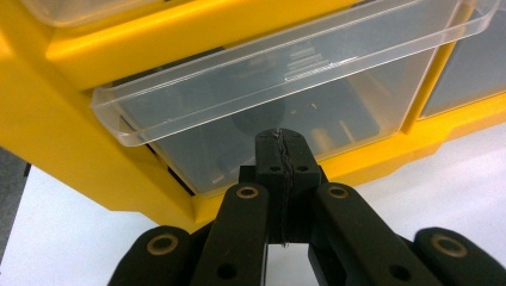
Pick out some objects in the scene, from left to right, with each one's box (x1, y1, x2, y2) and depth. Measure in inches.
yellow plastic storage cabinet: [0, 0, 505, 231]; 2.5 in
clear plastic drawer: [92, 0, 499, 194]; 3.8 in

